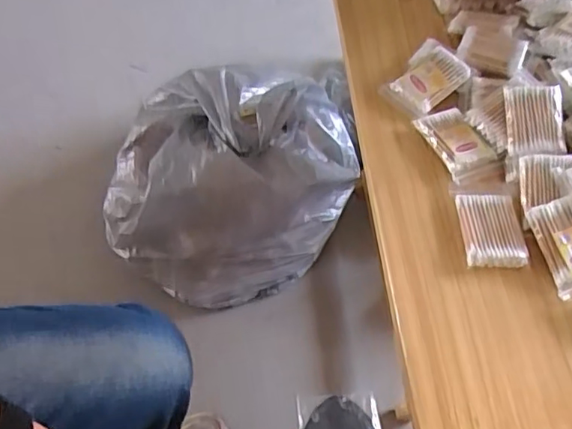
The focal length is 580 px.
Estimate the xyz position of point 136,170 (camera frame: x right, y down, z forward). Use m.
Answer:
(-0.277, -0.082, 1.088)

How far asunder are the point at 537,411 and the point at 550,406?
12 mm

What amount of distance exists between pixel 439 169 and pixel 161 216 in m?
0.51

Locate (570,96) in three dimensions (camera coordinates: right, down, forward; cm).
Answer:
(30.7, -12.7, 60.6)

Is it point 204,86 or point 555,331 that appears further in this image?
point 204,86

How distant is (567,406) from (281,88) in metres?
0.69

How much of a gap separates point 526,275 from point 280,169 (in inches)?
19.20

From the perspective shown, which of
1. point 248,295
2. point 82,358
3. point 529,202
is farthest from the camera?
point 248,295

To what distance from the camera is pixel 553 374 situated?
47.8cm

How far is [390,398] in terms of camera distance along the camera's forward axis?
3.252 feet

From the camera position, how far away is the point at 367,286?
1.06 metres

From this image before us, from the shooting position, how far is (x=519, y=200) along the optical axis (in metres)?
0.56

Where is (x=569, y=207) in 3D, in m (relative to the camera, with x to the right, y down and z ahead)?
(0.267, -0.007, 0.530)

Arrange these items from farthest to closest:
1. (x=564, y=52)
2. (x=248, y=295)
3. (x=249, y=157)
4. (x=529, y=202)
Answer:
(x=248, y=295) → (x=249, y=157) → (x=564, y=52) → (x=529, y=202)

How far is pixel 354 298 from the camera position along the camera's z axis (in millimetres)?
1064

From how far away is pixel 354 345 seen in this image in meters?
1.05

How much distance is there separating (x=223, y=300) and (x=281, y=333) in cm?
12.8

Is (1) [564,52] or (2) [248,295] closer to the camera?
(1) [564,52]

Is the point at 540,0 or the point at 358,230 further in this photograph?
the point at 358,230

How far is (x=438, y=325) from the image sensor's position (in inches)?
19.86

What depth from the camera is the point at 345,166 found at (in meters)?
1.16

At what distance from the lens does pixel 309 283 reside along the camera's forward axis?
1.08 m

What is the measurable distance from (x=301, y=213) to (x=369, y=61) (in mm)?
415
